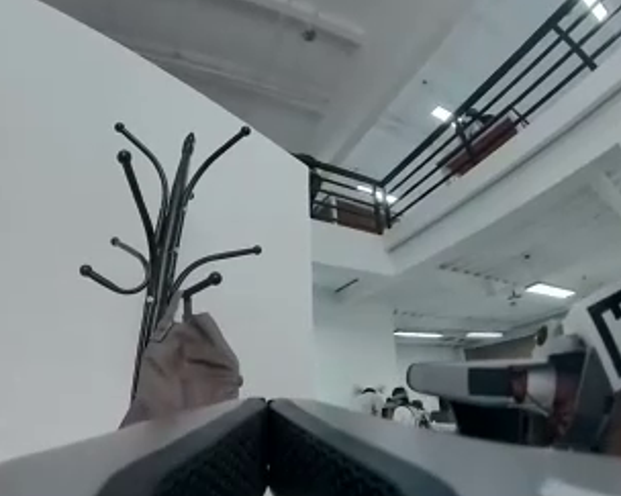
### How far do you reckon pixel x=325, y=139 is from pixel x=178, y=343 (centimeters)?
Approx. 526.0 cm

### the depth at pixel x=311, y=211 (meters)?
Approx. 3.176 m

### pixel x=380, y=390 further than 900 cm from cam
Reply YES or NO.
NO

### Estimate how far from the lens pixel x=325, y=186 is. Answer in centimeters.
Approx. 349.9 cm

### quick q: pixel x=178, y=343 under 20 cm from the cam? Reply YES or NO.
NO

